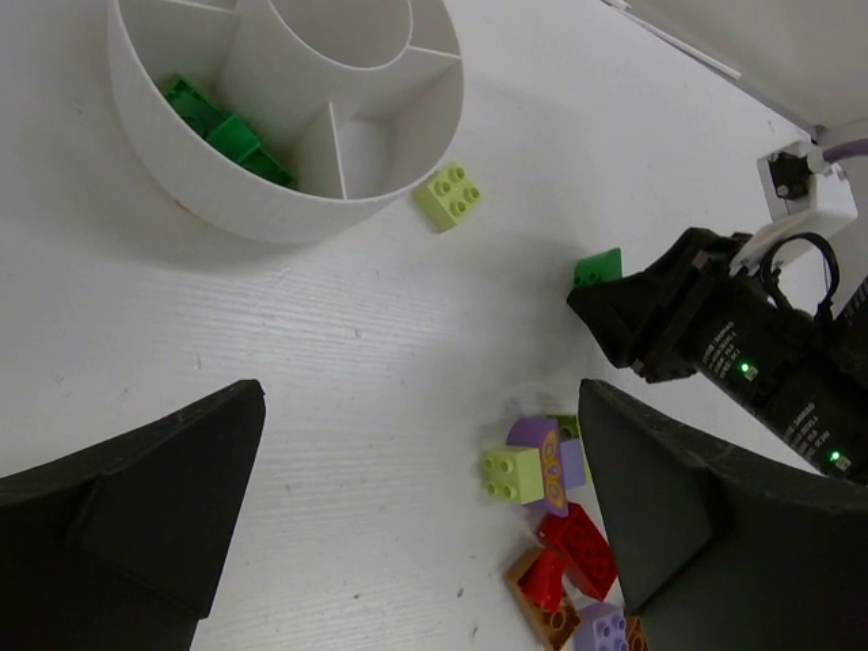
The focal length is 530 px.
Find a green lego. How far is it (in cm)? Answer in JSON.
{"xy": [450, 195], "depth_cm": 34.1}
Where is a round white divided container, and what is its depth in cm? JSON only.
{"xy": [347, 87], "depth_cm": 20.9}
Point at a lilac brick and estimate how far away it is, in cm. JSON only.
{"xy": [601, 631], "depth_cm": 36.5}
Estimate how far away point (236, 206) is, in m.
0.225
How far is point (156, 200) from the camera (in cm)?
26.4
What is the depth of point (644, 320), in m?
0.330
